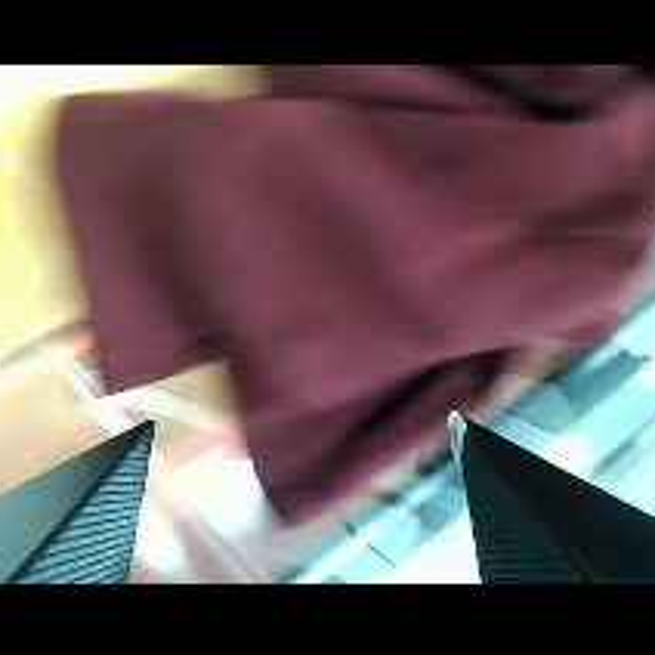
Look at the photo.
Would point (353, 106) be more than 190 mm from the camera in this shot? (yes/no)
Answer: Yes
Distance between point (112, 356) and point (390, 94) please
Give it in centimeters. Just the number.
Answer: 14.1
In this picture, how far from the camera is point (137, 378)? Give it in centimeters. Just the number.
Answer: 26.5
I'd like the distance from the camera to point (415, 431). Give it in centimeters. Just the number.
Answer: 36.7
